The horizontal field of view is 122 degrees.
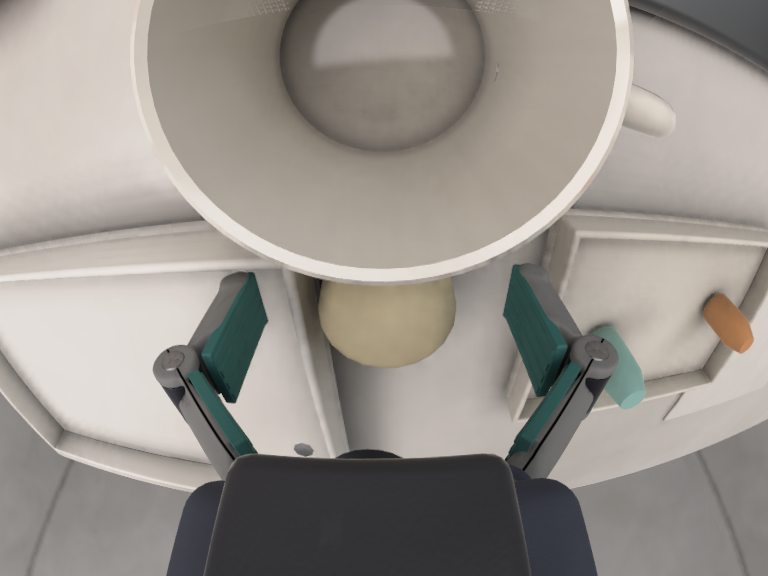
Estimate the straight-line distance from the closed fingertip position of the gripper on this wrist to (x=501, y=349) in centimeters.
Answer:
11.1

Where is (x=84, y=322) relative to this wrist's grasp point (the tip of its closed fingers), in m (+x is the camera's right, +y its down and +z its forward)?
(-0.200, 0.021, 0.046)

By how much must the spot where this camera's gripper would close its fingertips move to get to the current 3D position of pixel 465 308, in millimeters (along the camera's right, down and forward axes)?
(45, 9, 56)

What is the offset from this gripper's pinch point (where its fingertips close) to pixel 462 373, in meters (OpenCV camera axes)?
(0.051, 0.053, 0.088)

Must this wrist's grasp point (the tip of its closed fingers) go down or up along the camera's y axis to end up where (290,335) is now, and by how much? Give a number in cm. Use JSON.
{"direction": "down", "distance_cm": 2.3}

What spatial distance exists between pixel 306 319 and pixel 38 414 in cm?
38.9

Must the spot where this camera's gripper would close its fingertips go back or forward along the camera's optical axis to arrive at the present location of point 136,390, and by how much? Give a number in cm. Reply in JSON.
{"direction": "forward", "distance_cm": 8.5}

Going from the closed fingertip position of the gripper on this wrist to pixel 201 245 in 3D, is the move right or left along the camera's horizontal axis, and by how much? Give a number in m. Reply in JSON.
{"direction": "left", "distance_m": 0.074}

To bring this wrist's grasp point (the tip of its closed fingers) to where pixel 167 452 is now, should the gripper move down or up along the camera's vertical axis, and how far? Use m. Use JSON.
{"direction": "down", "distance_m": 0.158}

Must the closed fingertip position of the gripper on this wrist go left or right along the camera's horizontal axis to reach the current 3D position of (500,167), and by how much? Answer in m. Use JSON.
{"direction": "right", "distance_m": 0.029}

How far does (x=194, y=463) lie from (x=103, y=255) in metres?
0.242

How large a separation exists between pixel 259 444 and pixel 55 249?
0.204 metres

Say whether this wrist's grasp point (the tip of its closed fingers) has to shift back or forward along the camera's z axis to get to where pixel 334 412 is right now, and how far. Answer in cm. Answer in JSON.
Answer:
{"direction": "forward", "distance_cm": 6.9}

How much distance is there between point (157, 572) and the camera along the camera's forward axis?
1.290 meters

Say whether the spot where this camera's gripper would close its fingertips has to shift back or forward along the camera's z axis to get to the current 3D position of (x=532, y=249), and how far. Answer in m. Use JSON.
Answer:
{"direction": "forward", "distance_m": 0.034}

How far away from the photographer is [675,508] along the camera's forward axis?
1422 mm

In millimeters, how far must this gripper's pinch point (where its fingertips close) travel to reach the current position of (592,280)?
116

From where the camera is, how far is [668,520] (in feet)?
4.515

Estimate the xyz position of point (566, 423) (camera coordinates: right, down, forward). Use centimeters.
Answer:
(4.6, 3.4, 7.9)

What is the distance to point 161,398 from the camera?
8.87 inches
